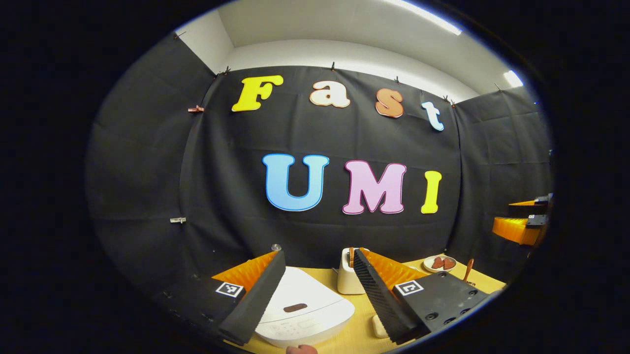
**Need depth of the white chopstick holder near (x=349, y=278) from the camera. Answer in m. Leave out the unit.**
0.423

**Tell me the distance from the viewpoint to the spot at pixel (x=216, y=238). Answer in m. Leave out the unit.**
0.712

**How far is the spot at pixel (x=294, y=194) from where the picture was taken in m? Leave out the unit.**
0.756

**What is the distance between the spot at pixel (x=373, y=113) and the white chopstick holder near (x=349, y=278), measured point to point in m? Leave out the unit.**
0.916

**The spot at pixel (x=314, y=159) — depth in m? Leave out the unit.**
0.767

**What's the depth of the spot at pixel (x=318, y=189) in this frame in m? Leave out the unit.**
0.760

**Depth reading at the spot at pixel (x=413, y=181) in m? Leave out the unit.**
0.777

